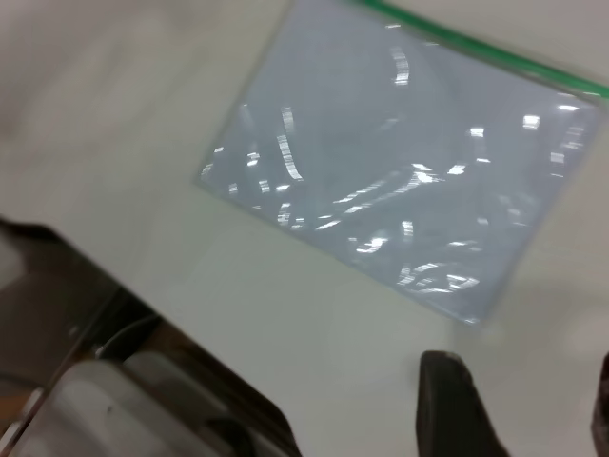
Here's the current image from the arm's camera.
depth to the surface at (347, 414) (centimetres) ... 53.6
depth of the surface at (187, 261) (centimetres) ... 58.4
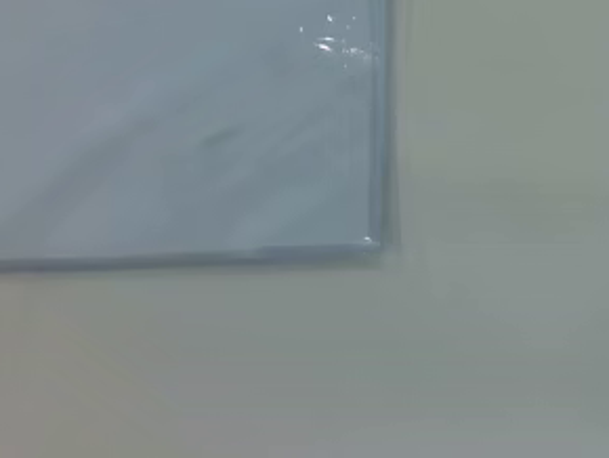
depth to the surface at (416, 272) (centimetres) ... 53.3
depth of the surface at (154, 305) (centimetres) ... 53.9
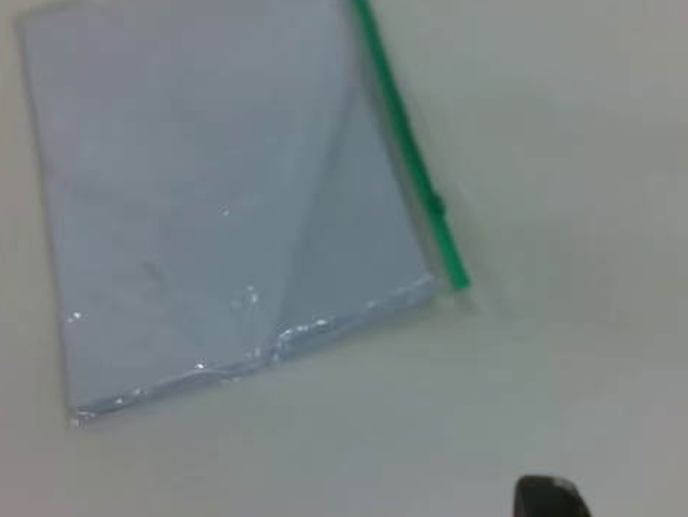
depth to the surface at (638, 140) (centimetres) ... 51.7
depth of the surface at (128, 195) (centimetres) ... 56.2
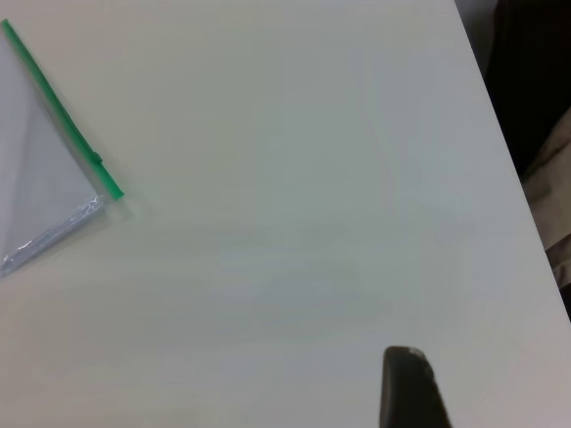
depth to the surface at (71, 22) (centimetres) ... 67.9
depth of the surface at (506, 17) (centimetres) ... 77.1
